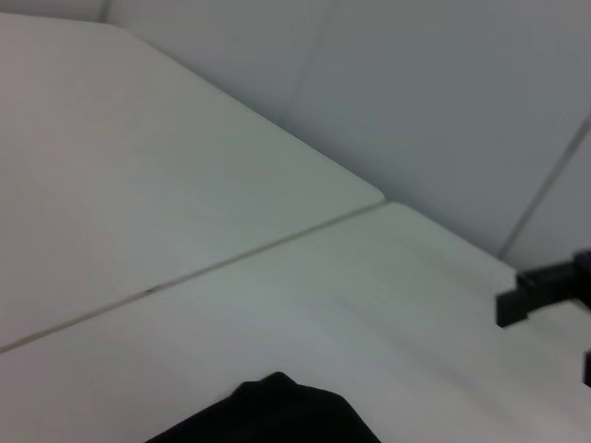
Operator: Which is at a greater distance from the camera, the black shirt @ (270,424) or the spot at (323,96)?
Robot: the spot at (323,96)
Operator: Estimate how far from the lens the bare bench @ (115,207) is.
Robot: around 22.5 inches
Operator: quick check: the spot at (249,241) or the spot at (255,345) closer to cam?
Robot: the spot at (255,345)
